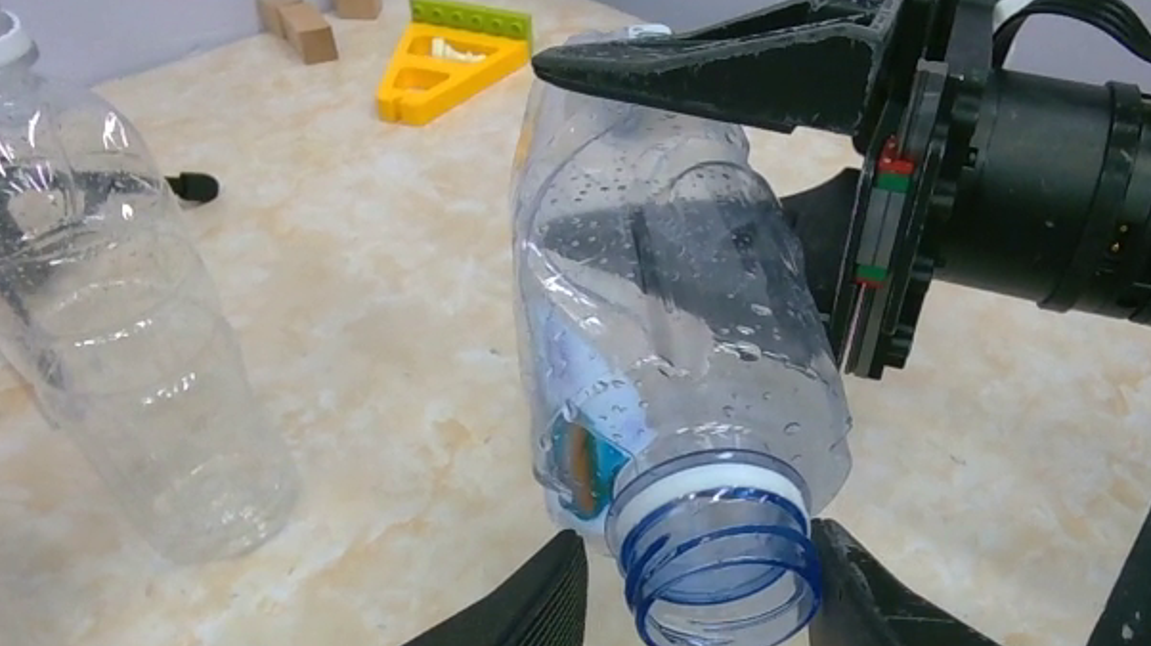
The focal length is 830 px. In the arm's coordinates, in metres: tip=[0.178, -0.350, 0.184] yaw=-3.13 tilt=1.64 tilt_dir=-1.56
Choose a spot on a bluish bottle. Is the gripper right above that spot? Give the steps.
Bluish bottle: at (677, 339)
Going straight down, the gripper lands at: (698, 541)
Error right in the image: about -0.006 m
Error up in the image: about 0.026 m
Image right, in the arm's axes = (cos(yaw), sin(yaw)) = (cos(-3.13), sin(-3.13)) = (-1.000, -0.012)
Image up, in the arm's axes = (-sin(yaw), cos(yaw)) = (0.012, -1.000)
Move = error right * image right + error up * image up = -0.006 * (-1.000, -0.012) + 0.026 * (0.012, -1.000) = (0.006, -0.026) m
Goal = tip + move = (0.178, -0.350) + (0.006, -0.026) = (0.184, -0.376) m
Distance to move = sqrt(0.006^2 + (-0.026)^2) = 0.027 m
Lined up (within 0.02 m)? 0.027 >= 0.02, so no
